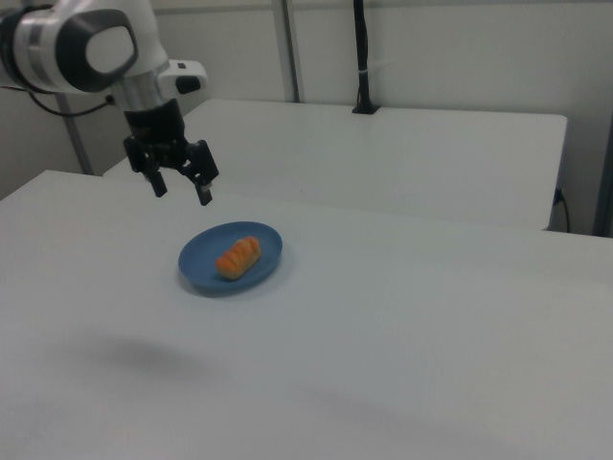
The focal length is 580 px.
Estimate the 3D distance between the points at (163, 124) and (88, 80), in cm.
14.3
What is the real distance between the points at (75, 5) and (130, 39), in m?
0.070
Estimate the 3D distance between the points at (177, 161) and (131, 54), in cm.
18.1
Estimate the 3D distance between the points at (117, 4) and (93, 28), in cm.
5.9
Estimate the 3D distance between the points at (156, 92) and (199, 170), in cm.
12.3
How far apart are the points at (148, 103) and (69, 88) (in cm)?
11.7
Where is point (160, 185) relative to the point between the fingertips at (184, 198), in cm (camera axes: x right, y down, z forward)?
-4.1, -2.2, 1.2
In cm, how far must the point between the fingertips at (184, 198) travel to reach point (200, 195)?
5.4
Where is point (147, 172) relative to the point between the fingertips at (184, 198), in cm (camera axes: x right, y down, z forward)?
-5.4, -4.1, -1.6
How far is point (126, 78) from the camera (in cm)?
75.1
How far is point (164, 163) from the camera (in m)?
0.865
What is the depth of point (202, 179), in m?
0.843
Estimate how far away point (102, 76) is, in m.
0.677
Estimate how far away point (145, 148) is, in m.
0.866
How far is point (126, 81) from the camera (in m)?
0.755
